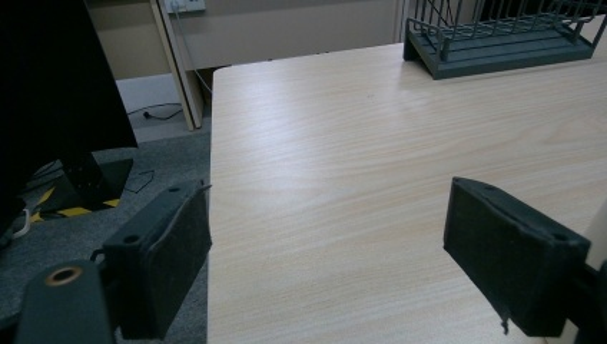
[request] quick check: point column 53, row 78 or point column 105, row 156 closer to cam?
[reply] point column 53, row 78
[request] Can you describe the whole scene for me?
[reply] A light wood-grain tabletop fills most of the view, with a dark wire rack standing near its far edge. Two dark gripper fingers reach in from the left and right. Beyond the table there is a grey carpeted floor with some cables, a black object on a stand, and a strip of yellow and black tape.
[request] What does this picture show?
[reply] It shows a robot gripper's open fingers over a mostly empty light wooden table with a dark wire rack at the back.
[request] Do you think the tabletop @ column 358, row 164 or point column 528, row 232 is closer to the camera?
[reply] point column 528, row 232
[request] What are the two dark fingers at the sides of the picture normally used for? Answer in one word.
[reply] Gripping
